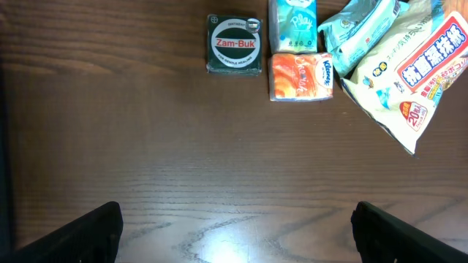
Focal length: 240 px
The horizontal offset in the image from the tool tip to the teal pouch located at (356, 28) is 13.8 cm to the right.
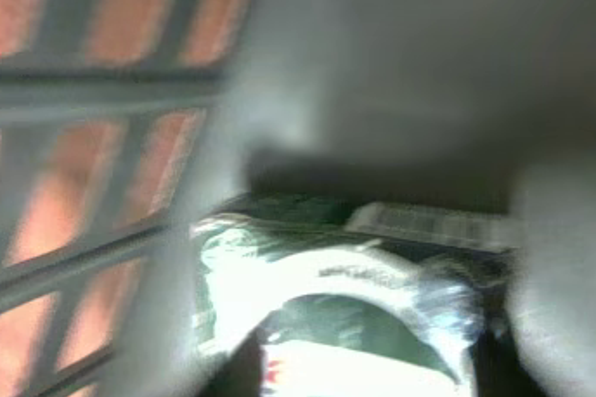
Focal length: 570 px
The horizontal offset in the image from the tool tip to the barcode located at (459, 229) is 2.0 cm to the right.
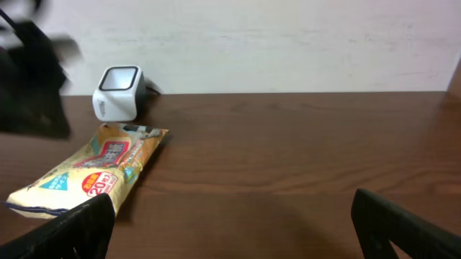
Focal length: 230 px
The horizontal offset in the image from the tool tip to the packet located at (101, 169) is 16.7 cm to the left.
